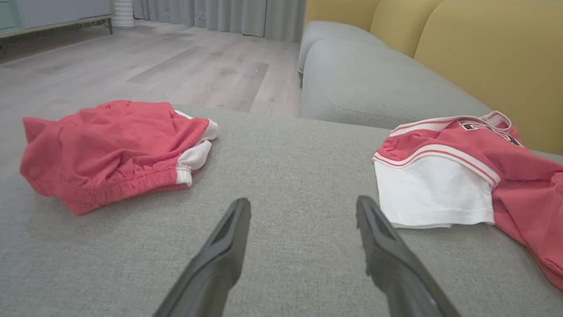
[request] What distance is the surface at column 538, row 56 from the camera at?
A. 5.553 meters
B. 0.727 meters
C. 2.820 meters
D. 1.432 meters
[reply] B. 0.727 meters
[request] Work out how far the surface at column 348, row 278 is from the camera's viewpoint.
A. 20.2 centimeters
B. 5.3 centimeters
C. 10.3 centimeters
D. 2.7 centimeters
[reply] A. 20.2 centimeters
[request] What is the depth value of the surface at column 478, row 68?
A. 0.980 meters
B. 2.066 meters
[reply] A. 0.980 meters
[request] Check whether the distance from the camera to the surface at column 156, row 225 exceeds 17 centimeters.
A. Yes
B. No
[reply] A. Yes
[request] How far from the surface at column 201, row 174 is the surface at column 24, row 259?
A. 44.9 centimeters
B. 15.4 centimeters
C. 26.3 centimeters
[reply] B. 15.4 centimeters
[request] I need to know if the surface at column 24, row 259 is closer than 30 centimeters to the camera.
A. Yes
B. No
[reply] A. Yes
